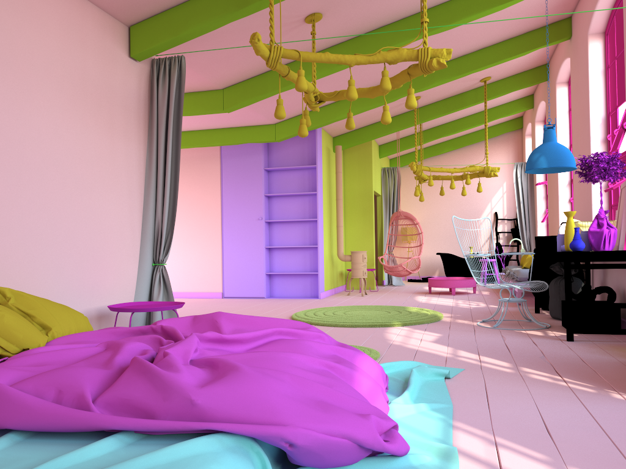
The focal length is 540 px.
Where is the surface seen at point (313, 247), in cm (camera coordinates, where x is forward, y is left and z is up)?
(973, -2, -11)

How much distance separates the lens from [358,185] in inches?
453

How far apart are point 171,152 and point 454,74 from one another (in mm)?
4854

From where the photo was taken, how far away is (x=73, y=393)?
1977 mm

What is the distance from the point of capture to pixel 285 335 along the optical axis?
2965 millimetres

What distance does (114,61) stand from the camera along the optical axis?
4.74 m

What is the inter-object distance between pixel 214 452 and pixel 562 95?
29.8 ft

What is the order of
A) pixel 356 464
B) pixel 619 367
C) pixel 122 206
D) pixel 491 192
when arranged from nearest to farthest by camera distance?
1. pixel 356 464
2. pixel 619 367
3. pixel 122 206
4. pixel 491 192

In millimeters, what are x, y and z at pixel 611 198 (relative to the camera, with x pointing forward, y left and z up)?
(6677, -3671, 518)

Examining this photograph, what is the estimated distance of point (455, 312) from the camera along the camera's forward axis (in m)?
7.17

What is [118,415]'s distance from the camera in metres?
1.95

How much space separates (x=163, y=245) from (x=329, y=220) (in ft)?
17.7

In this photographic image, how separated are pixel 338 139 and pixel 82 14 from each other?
22.1 feet

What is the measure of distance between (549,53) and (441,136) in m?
3.28

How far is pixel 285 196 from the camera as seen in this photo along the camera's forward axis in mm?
9876

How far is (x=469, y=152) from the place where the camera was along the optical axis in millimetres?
14065

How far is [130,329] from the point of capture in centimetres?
302

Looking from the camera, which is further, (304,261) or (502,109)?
(502,109)

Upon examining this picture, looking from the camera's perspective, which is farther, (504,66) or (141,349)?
(504,66)

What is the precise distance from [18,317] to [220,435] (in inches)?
64.4

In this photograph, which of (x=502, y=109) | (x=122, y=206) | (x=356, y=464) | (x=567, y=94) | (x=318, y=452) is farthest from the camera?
(x=502, y=109)

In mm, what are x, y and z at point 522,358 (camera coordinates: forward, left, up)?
(4192, -1619, -914)

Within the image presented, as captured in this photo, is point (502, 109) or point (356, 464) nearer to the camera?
point (356, 464)
